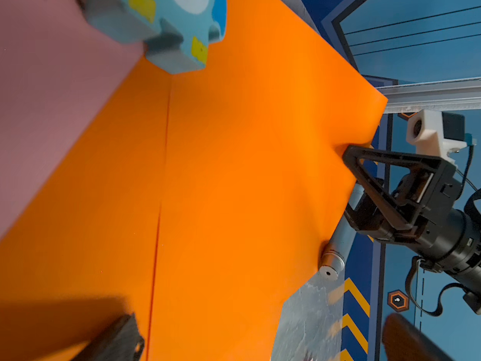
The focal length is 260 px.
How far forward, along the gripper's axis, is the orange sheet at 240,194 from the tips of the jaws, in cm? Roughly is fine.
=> Roughly 7 cm ahead of the tips.
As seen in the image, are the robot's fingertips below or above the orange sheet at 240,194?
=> In the image, the robot's fingertips are below the orange sheet at 240,194.
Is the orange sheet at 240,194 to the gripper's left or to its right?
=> The answer is left.
